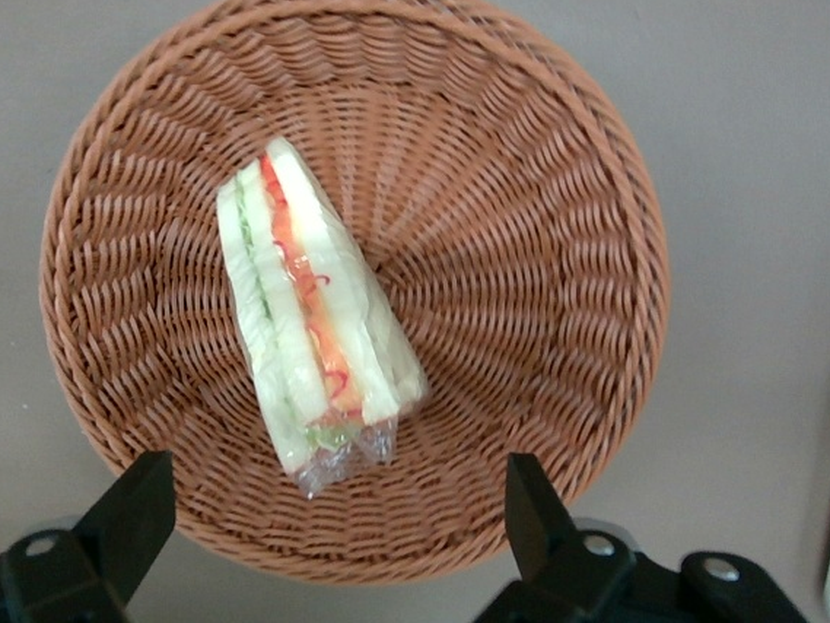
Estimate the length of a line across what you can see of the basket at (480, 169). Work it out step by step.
Physical size ≈ 28.7 cm
Opposite edges: (41, 278), (667, 278)
Size in pixels = 667 - 41 = 626 px
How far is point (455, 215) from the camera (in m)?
0.294
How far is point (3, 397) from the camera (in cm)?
33.0
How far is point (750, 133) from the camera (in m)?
0.301
